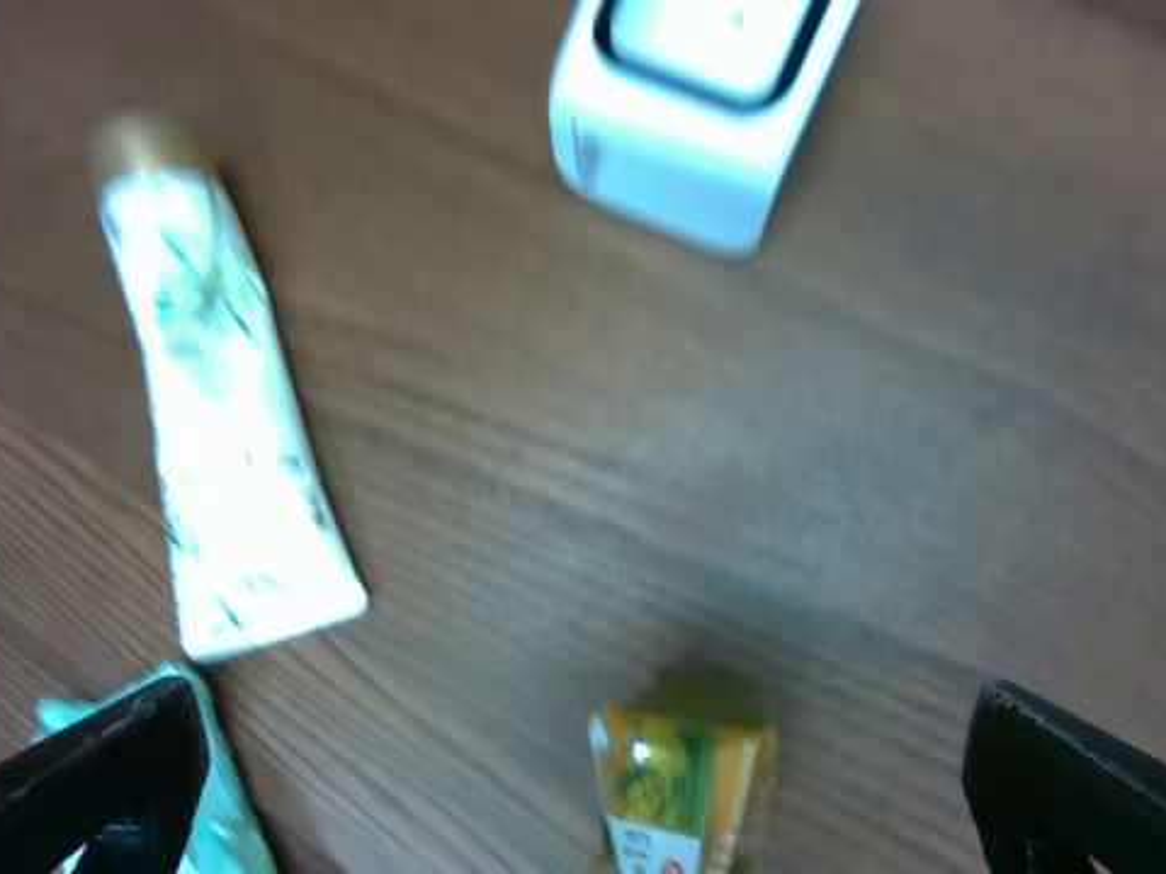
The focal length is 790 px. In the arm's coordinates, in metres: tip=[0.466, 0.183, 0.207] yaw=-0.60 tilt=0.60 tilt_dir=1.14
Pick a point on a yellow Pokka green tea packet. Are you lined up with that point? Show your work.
Yellow Pokka green tea packet: pixel (688, 741)
Going straight down, the gripper lands at: (646, 610)
Error right in the image: about 0.015 m
Error up in the image: about -0.018 m
Image right, in the arm's axes = (cos(yaw), sin(yaw)) = (cos(-0.60), sin(-0.60)) = (0.825, -0.565)
Image up, in the arm's axes = (-sin(yaw), cos(yaw)) = (0.565, 0.825)
Move = error right * image right + error up * image up = 0.015 * (0.825, -0.565) + (-0.018) * (0.565, 0.825) = (0.002, -0.023) m
New position = tip + move = (0.466, 0.183) + (0.002, -0.023) = (0.468, 0.160) m
Distance to move = sqrt(0.002^2 + (-0.023)^2) = 0.023 m
Lined up (within 0.02 m)? 0.023 >= 0.02, so no
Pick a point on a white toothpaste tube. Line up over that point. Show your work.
White toothpaste tube: pixel (265, 583)
Going straight down, the gripper lands at: (646, 610)
Error right in the image: about -0.146 m
Error up in the image: about 0.009 m
Image right, in the arm's axes = (cos(yaw), sin(yaw)) = (cos(-0.60), sin(-0.60)) = (0.825, -0.565)
Image up, in the arm's axes = (-sin(yaw), cos(yaw)) = (0.565, 0.825)
Move = error right * image right + error up * image up = -0.146 * (0.825, -0.565) + 0.009 * (0.565, 0.825) = (-0.115, 0.090) m
New position = tip + move = (0.466, 0.183) + (-0.115, 0.090) = (0.351, 0.273) m
Distance to move = sqrt((-0.115)^2 + 0.090^2) = 0.146 m
Lined up before moving (within 0.02 m)? 0.146 >= 0.02, so no
